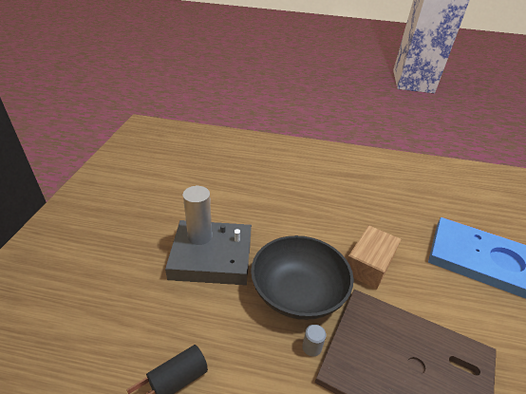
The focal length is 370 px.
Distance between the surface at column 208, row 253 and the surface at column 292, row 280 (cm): 10 centimeters
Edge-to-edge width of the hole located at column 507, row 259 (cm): 4 centimeters
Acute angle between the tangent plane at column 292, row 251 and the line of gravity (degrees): 36 degrees
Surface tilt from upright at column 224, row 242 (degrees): 90 degrees
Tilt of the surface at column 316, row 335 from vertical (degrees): 88 degrees
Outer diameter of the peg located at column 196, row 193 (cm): 3 centimeters
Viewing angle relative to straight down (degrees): 51 degrees
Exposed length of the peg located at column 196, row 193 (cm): 6 centimeters
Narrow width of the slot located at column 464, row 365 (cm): 1 centimeter
